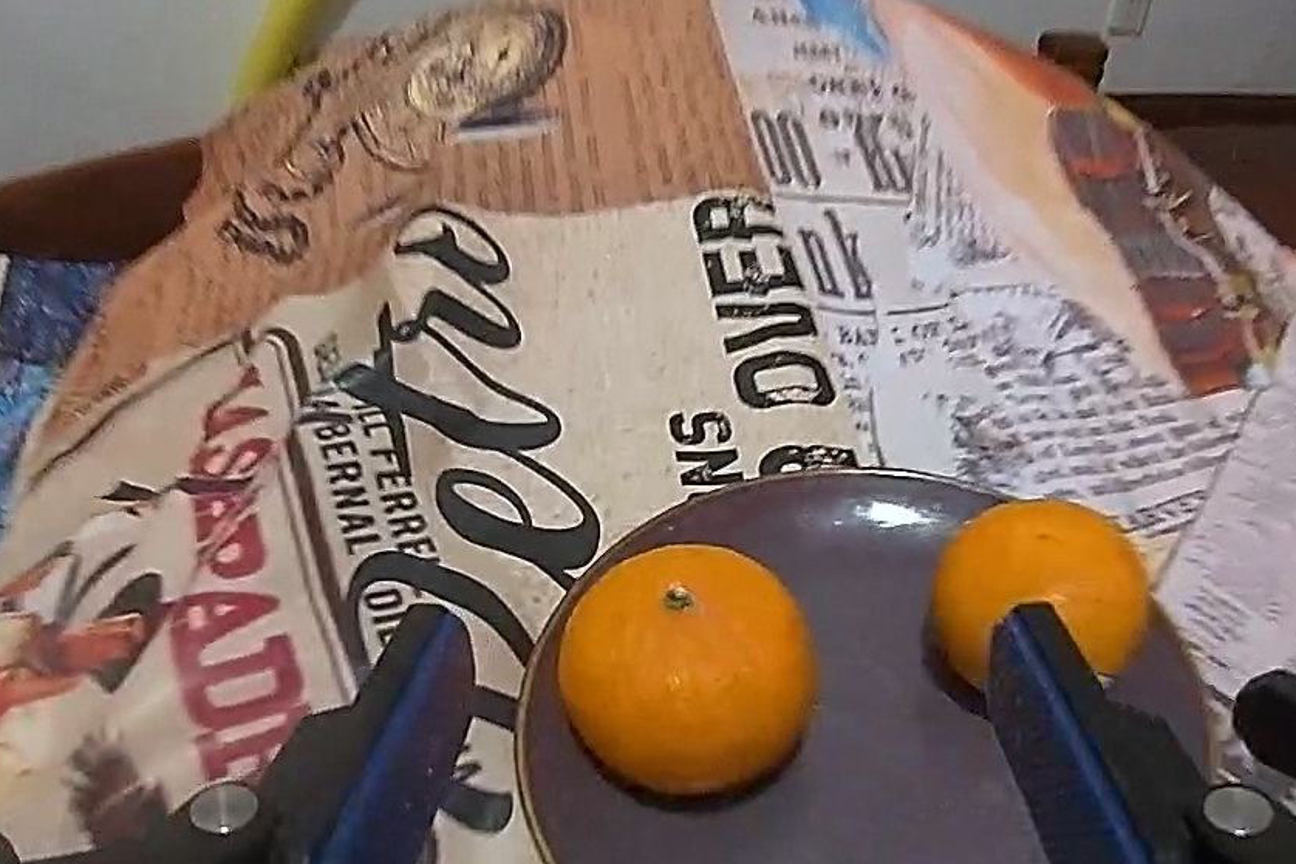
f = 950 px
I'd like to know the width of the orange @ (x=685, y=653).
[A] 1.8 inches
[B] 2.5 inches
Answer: [B]
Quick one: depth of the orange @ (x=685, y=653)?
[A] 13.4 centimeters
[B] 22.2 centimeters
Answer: [B]
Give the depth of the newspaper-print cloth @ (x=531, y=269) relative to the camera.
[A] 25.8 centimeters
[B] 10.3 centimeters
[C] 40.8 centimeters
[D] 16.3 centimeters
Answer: [C]
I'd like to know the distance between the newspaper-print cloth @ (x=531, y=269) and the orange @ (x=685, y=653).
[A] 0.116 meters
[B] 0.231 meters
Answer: [B]
